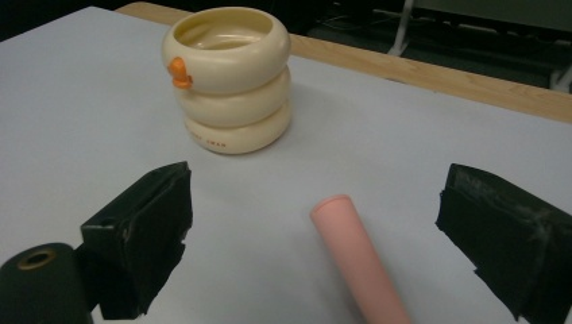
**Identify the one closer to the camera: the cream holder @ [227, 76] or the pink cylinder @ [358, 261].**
pink cylinder

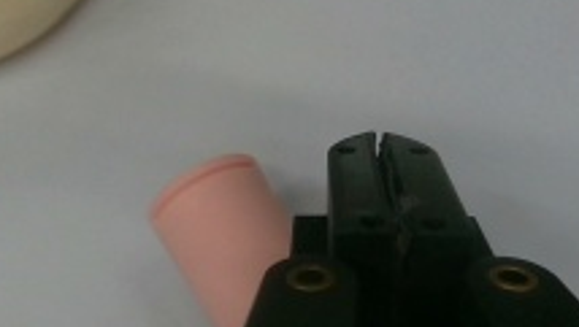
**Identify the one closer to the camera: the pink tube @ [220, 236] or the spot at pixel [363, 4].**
pink tube @ [220, 236]

